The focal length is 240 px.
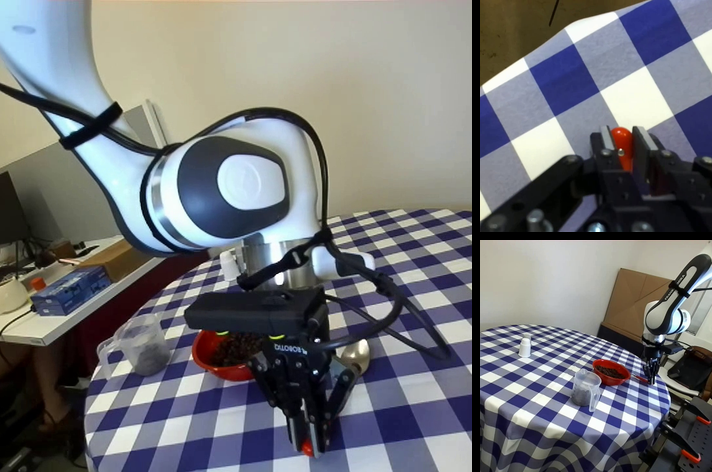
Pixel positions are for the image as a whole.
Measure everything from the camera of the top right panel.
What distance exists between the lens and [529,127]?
18.9 centimetres

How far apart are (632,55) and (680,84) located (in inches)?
1.72

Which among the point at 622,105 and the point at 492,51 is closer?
the point at 622,105

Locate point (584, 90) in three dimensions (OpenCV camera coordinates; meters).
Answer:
(-0.010, -0.021, 0.190)

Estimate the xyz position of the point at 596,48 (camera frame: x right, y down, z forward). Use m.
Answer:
(0.000, -0.054, 0.191)

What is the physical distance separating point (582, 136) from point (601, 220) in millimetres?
106

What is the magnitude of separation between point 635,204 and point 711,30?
0.536ft

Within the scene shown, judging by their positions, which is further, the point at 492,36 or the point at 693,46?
the point at 492,36

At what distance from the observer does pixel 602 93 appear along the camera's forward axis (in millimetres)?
190

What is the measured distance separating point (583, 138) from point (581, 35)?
8.3 centimetres

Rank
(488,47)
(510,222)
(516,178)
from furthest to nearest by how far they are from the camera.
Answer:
(488,47) → (516,178) → (510,222)

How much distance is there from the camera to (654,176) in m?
0.136

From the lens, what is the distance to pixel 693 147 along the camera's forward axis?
190mm

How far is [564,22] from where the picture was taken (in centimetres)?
96.5

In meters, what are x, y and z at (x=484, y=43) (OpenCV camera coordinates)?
(-0.470, -0.304, 0.958)

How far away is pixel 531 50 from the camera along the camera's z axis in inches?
37.80

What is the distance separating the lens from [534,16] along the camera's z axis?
0.963 meters

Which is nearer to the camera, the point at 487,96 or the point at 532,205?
the point at 532,205

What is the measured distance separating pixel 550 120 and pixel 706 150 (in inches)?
4.87

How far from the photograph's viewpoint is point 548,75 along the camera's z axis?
7.47 inches

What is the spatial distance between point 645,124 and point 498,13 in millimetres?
991

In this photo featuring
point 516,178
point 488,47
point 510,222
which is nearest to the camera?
point 510,222

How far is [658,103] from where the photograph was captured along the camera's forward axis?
0.624 feet
